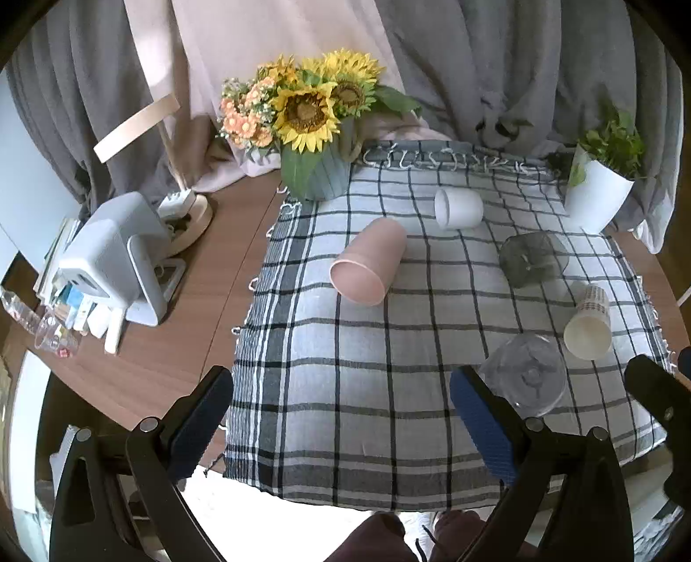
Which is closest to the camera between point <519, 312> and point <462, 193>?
point <519, 312>
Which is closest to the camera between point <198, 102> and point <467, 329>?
point <467, 329>
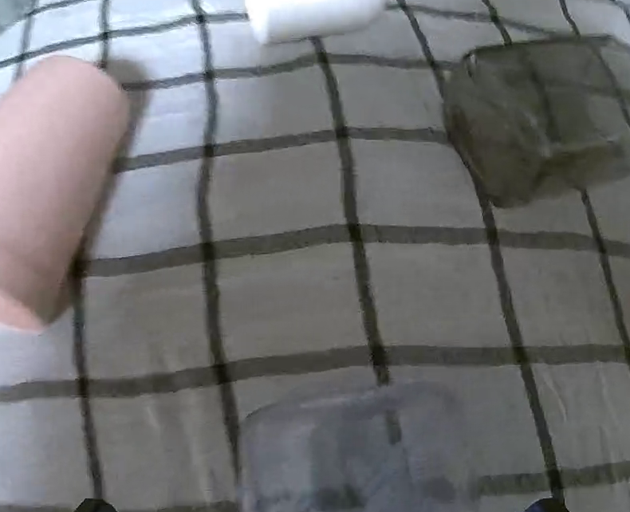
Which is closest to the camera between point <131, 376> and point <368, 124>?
point <131, 376>
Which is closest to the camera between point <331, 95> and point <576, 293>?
point <576, 293>
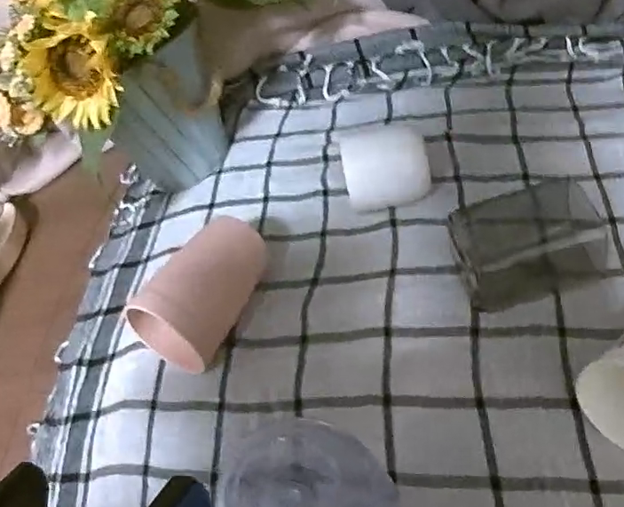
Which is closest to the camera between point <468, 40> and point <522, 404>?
point <522, 404>
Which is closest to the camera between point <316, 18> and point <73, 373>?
point <73, 373>
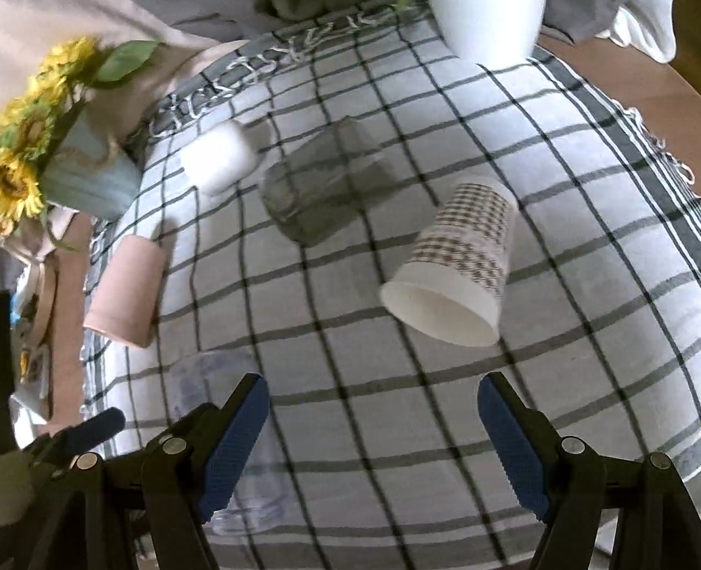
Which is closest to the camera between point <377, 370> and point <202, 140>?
point <377, 370>
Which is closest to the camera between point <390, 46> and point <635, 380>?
point <635, 380>
